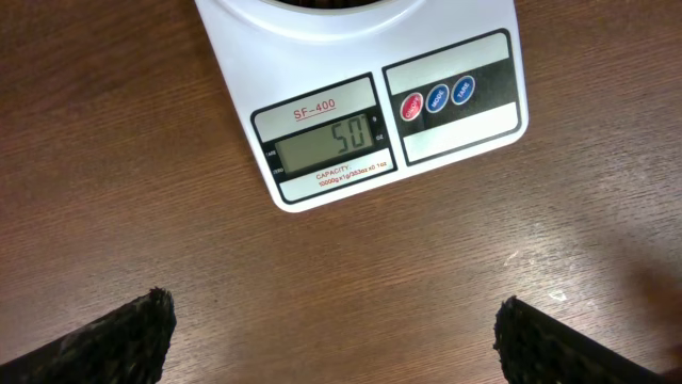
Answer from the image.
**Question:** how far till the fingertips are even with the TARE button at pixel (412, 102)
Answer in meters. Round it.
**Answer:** 0.12 m

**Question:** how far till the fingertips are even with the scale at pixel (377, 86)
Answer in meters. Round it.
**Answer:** 0.12 m

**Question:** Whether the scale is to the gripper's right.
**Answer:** yes

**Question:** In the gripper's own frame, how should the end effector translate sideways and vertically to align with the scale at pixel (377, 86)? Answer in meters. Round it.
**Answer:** 0.02 m right / 0.04 m up

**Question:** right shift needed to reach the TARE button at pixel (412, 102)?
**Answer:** yes

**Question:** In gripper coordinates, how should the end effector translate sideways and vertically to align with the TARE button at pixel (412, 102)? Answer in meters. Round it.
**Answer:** 0.04 m right / 0.03 m up

